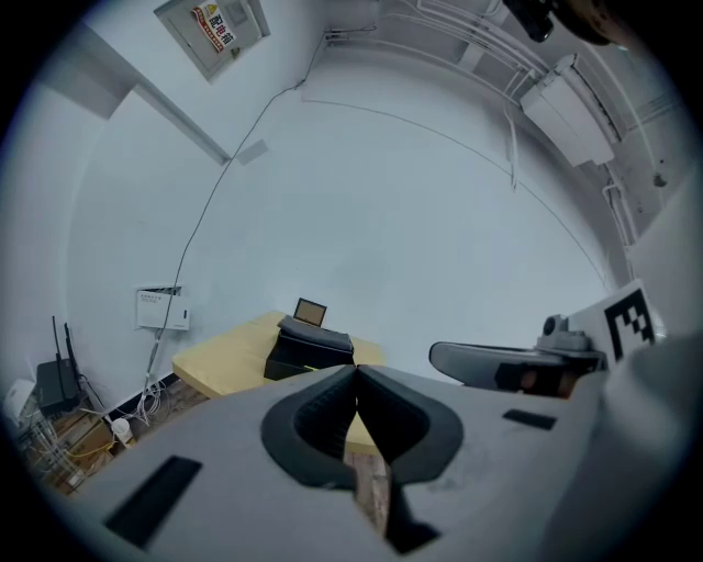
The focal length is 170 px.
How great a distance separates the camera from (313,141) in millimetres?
800

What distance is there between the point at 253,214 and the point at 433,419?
1042 mm

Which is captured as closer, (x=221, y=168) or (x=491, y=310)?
(x=221, y=168)

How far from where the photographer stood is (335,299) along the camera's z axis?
0.834 metres

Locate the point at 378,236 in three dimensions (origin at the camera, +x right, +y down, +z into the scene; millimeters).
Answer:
(133, -226, 828)

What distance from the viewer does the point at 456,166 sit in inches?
32.31

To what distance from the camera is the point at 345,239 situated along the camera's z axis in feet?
2.705

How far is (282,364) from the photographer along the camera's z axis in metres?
0.347

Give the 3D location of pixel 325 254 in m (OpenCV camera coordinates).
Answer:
(-0.135, -0.134, 0.825)

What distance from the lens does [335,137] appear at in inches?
31.62

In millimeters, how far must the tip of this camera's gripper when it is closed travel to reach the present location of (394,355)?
850

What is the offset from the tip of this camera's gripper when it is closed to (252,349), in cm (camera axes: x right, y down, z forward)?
(-30.8, 15.4, 32.1)

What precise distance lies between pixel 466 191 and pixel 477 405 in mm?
1177

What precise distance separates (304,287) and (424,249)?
2.158 ft

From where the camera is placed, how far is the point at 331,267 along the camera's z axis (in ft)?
2.715

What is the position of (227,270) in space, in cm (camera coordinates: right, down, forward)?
(-70.4, -5.7, 81.0)

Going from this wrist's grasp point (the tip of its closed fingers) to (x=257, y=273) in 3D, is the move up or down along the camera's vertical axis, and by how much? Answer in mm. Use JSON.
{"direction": "up", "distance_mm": 89}

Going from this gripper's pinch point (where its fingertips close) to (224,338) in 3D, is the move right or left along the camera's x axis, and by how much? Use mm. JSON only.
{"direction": "left", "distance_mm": 398}

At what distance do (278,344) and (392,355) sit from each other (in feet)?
2.091

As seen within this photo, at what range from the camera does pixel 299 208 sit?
813mm

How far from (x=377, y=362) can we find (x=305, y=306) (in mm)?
437

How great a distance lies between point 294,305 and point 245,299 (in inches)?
11.50

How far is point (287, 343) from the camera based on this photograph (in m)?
0.458
